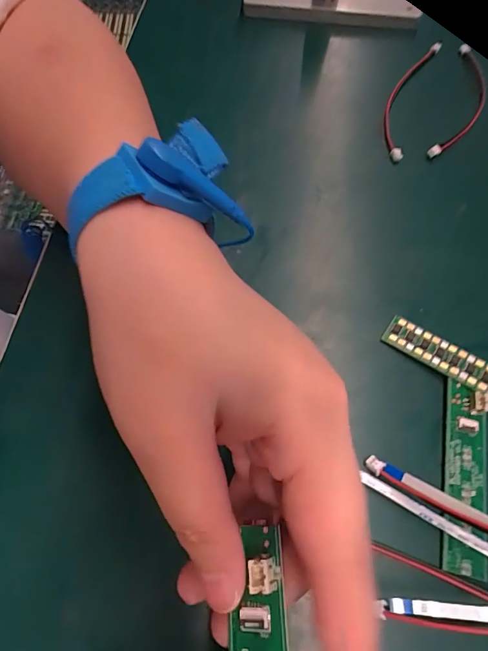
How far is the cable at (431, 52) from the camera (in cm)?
27.9
